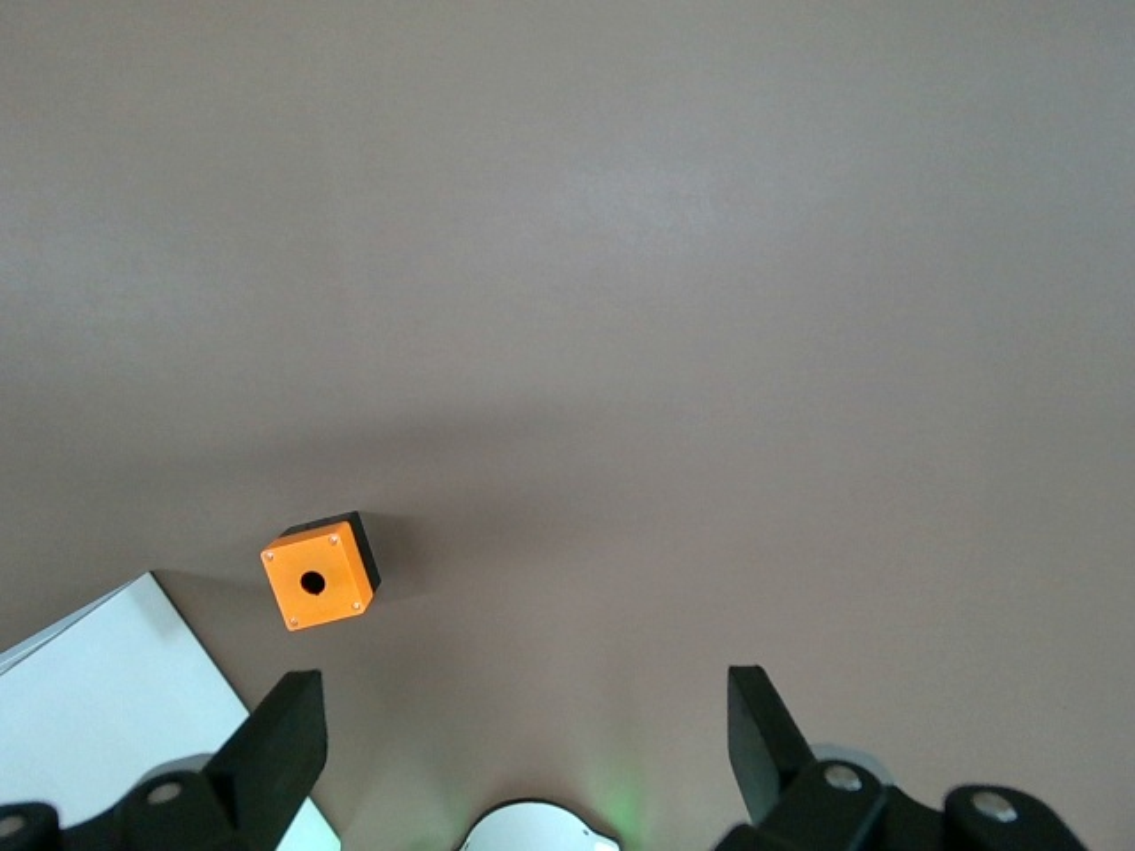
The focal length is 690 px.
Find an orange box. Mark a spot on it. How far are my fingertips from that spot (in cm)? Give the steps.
Where the fingertips would meet: pixel (526, 678), depth ≈ 16.4 cm
Orange box: pixel (321, 568), depth ≈ 59.8 cm
Forward = object depth − fingertip depth = 59.8 − 16.4 = 43.4 cm
Right of the fingertips ≈ -20.7 cm
Down from the fingertips ≈ 6.2 cm
Straight-line distance = √(forward² + right² + down²) = √(43.4² + (-20.7)² + 6.2²) = 48.5 cm
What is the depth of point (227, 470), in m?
0.642
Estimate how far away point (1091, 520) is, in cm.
67.1
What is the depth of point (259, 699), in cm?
69.0
